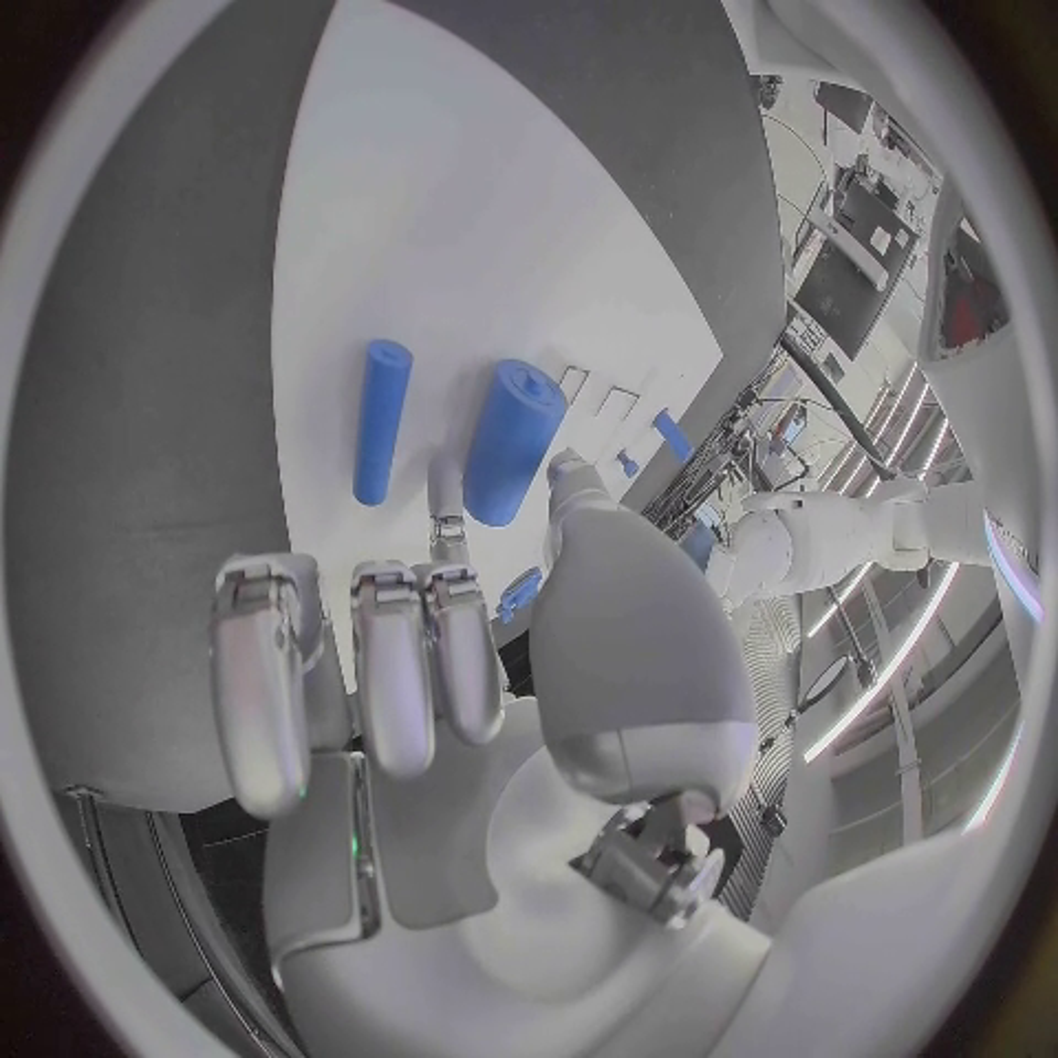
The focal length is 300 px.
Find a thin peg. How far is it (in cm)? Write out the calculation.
Pixel: (382, 422)
Edge pixels: (370, 506), (391, 342)
Apparent size = sqrt((391 - 370)**2 + (506 - 342)**2) = 165 px
Actual size ~ 5.2 cm
Distance from the camera = focal length * actual size / apparent size = 300 * 5.2 / 165 = 9.5 cm
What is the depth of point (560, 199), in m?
0.082
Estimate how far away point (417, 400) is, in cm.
11.1
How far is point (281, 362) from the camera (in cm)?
6.8
